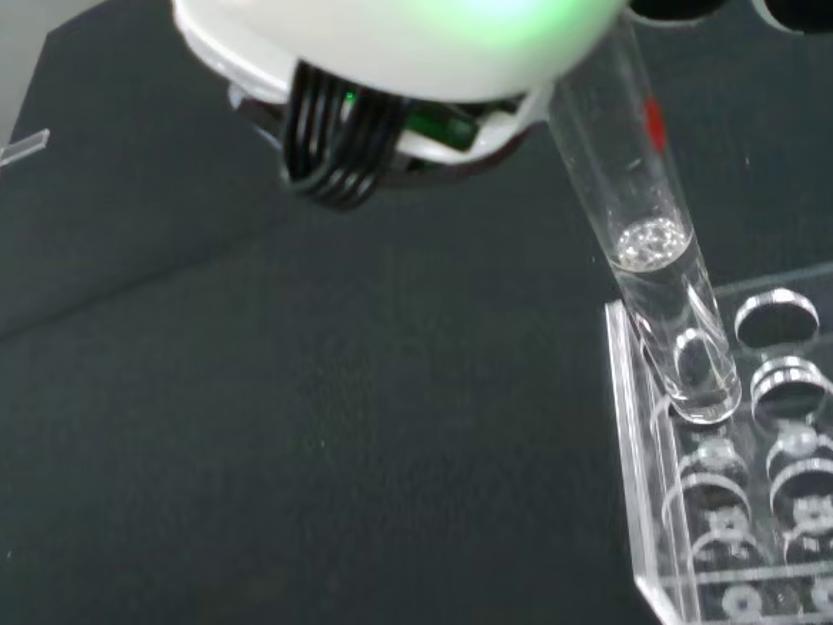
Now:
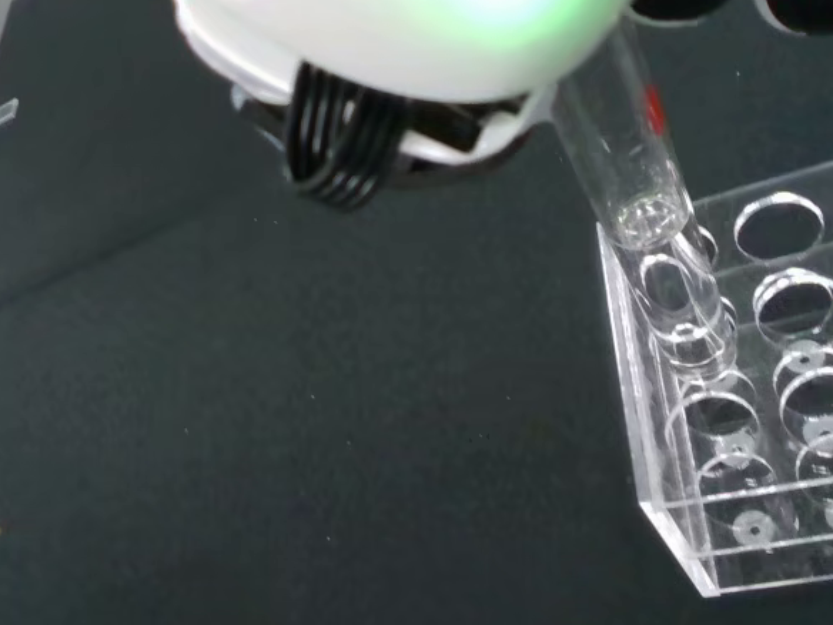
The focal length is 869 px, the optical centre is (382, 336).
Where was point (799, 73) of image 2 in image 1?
[804, 162]
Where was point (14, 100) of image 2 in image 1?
[46, 131]
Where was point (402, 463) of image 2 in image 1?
[406, 514]
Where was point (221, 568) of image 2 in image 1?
[224, 606]
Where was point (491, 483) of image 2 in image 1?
[491, 539]
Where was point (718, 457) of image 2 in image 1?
[711, 532]
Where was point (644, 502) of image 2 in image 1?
[638, 577]
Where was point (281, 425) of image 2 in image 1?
[290, 469]
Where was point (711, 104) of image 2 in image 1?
[719, 186]
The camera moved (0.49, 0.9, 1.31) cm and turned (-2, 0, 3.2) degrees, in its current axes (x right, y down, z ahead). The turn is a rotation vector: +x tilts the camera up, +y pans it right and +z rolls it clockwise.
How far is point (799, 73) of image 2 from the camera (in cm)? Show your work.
Match in image 1: (804, 162)
Lens distortion: small
Corrected for the turn = (804, 162) rotated by (2, 0, -3.2) degrees = (796, 107)
Disparity in y = 107 - 73 = 34 px
Pixels from centre = 107 - 336 = -229 px
Depth = (focal length * move down - pixels from centre * move ahead) / disparity = (869 * 0.9 - (-229) * 1.31) / 34 = (782.1 - (-299.99)) / 34 = 1082.09 / 34 = 31.8 cm
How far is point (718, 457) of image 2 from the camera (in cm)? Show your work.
Match in image 1: (711, 532)
Lens distortion: small
Corrected for the turn = (711, 532) rotated by (2, 0, -3.2) degrees = (718, 482)
Disparity in y = 482 - 457 = 25 px
Pixels from centre = 482 - 336 = 146 px
Depth = (focal length * move down - pixels from centre * move ahead) / disparity = (869 * 0.9 - 146 * 1.31) / 25 = (782.1 - 191.26) / 25 = 590.84 / 25 = 23.6 cm
